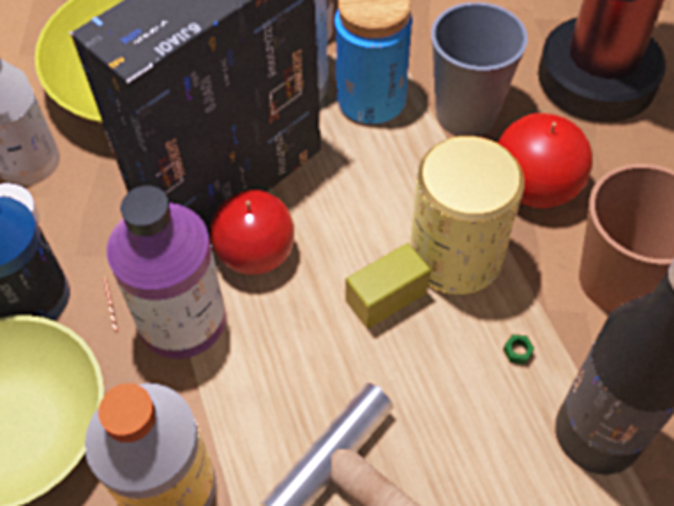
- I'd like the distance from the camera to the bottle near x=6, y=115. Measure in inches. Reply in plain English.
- The distance from the camera to the bottle near x=6, y=115 is 26.1 inches.
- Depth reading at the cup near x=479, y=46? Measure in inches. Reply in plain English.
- From the viewpoint of this photo, the cup near x=479, y=46 is 29.2 inches away.
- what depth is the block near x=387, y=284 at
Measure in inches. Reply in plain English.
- Seen from the camera, the block near x=387, y=284 lies at a depth of 25.1 inches.
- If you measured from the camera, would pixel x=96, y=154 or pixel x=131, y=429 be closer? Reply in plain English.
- Between pixel x=96, y=154 and pixel x=131, y=429, the one closer to the camera is pixel x=131, y=429.
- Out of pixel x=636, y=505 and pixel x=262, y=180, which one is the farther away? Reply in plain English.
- Looking at pixel x=636, y=505 and pixel x=262, y=180, the one further back is pixel x=262, y=180.
